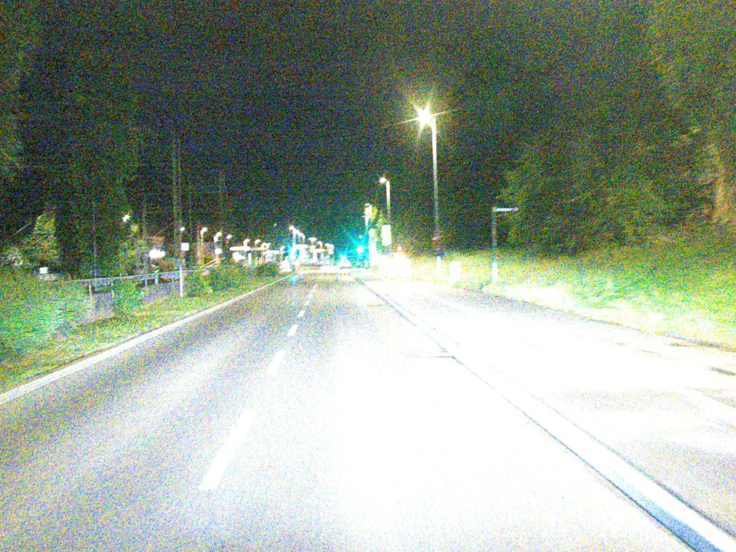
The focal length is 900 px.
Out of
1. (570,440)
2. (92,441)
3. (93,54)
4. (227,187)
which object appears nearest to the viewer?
(570,440)

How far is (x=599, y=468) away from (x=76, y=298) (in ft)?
40.6

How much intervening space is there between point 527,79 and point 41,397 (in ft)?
234

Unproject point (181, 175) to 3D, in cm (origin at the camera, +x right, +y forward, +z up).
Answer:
(-744, 3611, 383)

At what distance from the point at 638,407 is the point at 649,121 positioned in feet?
102

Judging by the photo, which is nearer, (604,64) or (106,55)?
(106,55)

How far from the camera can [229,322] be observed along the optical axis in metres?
24.4

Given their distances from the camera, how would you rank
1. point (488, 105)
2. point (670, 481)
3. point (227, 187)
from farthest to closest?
point (488, 105) → point (227, 187) → point (670, 481)

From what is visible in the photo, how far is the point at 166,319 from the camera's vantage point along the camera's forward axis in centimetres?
2405

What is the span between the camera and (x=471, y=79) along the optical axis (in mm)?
72859

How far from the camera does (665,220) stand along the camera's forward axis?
4084cm

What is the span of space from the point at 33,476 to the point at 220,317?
65.4ft

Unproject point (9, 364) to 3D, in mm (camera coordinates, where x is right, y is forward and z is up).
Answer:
(-5152, 13225, -1203)

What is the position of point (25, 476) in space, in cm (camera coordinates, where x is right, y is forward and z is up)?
(-259, 699, -145)

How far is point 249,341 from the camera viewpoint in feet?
60.1

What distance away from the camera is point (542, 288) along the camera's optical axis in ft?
78.2

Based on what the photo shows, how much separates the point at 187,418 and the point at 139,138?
1612cm

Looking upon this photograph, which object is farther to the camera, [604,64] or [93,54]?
[604,64]

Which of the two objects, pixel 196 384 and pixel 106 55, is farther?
pixel 106 55

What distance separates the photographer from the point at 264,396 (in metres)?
10.6

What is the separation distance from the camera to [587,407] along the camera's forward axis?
8.54 metres

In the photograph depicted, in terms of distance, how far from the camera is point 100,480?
682 centimetres

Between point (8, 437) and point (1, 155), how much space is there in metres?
6.65
